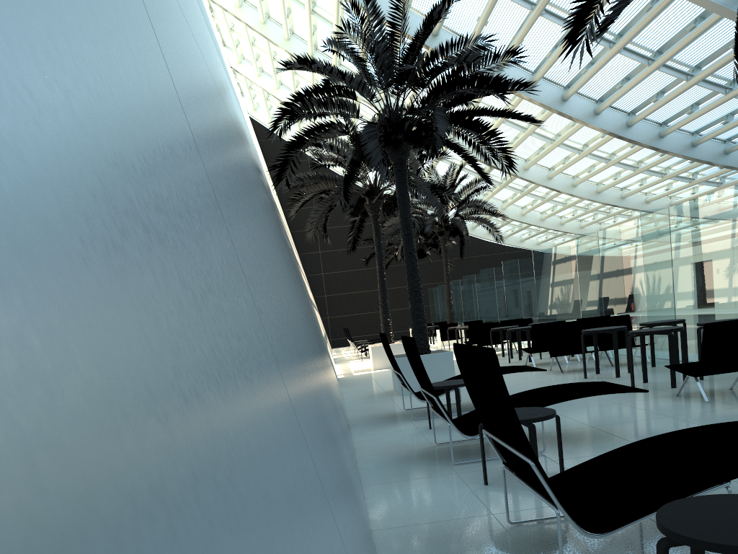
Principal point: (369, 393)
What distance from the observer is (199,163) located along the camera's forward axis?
171 centimetres

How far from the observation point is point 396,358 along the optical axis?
423 inches

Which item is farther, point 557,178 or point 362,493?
point 557,178

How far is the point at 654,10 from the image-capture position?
12.1 metres

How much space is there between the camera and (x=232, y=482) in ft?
2.58

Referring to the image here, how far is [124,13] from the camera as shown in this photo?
4.24 feet

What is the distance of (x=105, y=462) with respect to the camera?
0.44 meters

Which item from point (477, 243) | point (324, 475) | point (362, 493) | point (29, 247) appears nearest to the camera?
point (29, 247)

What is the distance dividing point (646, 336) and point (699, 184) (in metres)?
11.5

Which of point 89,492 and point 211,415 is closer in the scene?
point 89,492

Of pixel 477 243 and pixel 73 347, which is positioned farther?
pixel 477 243

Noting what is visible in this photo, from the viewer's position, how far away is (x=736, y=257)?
9.18 metres

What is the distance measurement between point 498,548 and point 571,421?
144 inches

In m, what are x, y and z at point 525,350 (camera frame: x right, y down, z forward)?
(3.34, -0.93, 13.40)

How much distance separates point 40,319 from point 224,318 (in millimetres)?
775

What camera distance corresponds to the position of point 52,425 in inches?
15.0

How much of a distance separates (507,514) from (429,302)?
3270 cm

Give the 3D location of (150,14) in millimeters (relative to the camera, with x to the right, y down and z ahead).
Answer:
(-623, -1079, 1789)

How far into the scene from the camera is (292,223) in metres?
34.9

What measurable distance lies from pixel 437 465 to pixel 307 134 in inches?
282

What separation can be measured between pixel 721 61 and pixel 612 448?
38.1ft

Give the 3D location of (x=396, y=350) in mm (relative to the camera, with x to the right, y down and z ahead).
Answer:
(743, -1172, 16818)

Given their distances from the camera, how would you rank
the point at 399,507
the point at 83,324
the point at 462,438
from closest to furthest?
the point at 83,324
the point at 399,507
the point at 462,438
